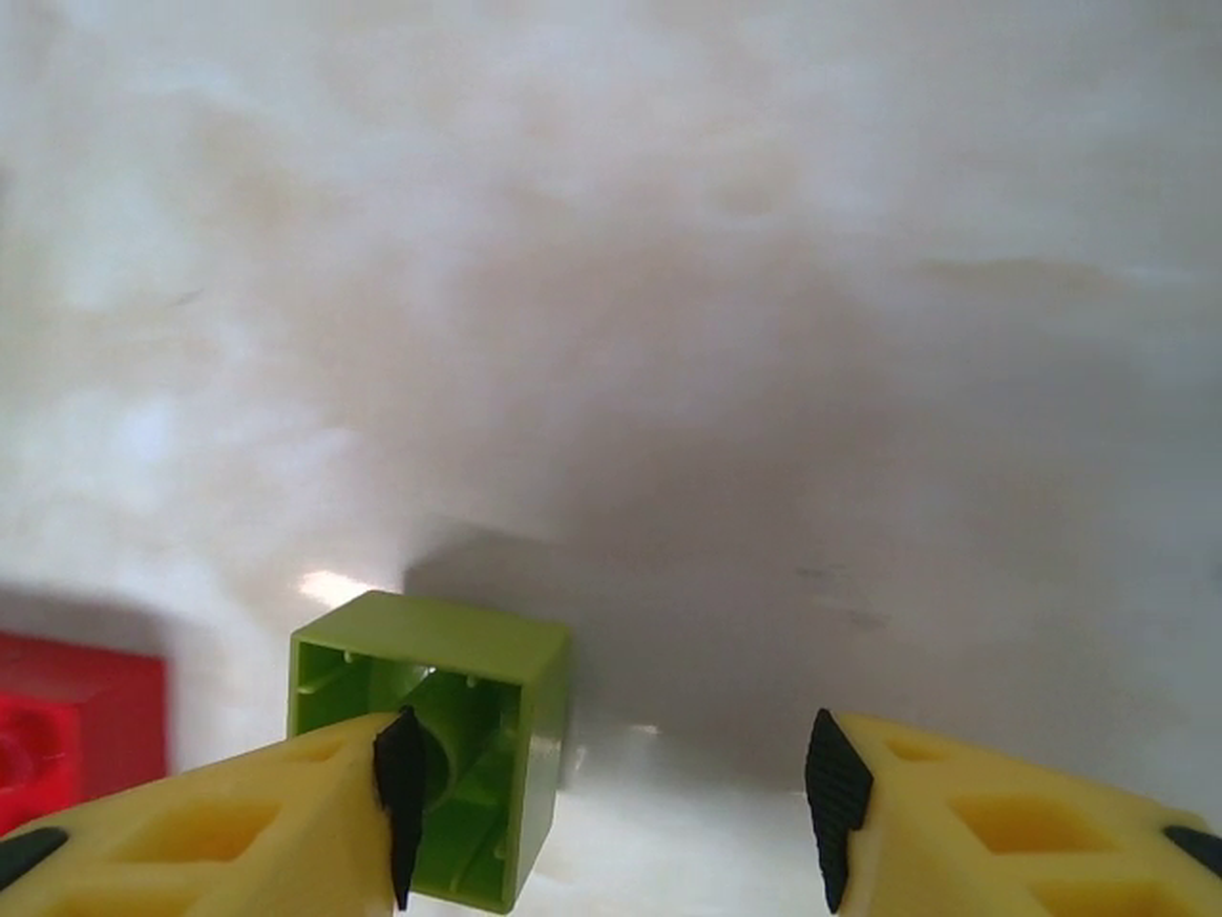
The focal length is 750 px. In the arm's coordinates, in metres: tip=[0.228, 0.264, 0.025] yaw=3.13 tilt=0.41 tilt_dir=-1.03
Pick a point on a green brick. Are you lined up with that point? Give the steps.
Green brick: pixel (440, 640)
Where the gripper would land: (641, 697)
Gap right in the picture ≈ -0.024 m
Gap up in the picture ≈ 0.012 m
Picture right, in the arm's axes = (cos(yaw), sin(yaw)) = (cos(3.13), sin(3.13)) = (-1.000, 0.012)
Picture up, in the arm's axes = (-sin(yaw), cos(yaw)) = (-0.012, -1.000)
Move = gap right × picture right + gap up × picture up = -0.024 × (-1.000, 0.012) + 0.012 × (-0.012, -1.000) = (0.024, -0.012) m
Goal = tip + move = (0.228, 0.264) + (0.024, -0.012) = (0.252, 0.252) m
Length of the move = √(0.024² + (-0.012)²) = 0.027 m
Lined up (within 0.02 m)? 0.027 ≥ 0.02, so no
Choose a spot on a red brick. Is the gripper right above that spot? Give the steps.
Red brick: pixel (67, 736)
Where the gripper would land: (641, 697)
Gap right in the picture ≈ -0.081 m
Gap up in the picture ≈ -0.005 m
Picture right, in the arm's axes = (cos(yaw), sin(yaw)) = (cos(3.13), sin(3.13)) = (-1.000, 0.012)
Picture up, in the arm's axes = (-sin(yaw), cos(yaw)) = (-0.012, -1.000)
Move = gap right × picture right + gap up × picture up = -0.081 × (-1.000, 0.012) + (-0.005) × (-0.012, -1.000) = (0.081, 0.004) m
Goal = tip + move = (0.228, 0.264) + (0.081, 0.004) = (0.309, 0.268) m
Length of the move = √(0.081² + 0.004²) = 0.081 m
Lined up (within 0.02 m)? 0.081 ≥ 0.02, so no
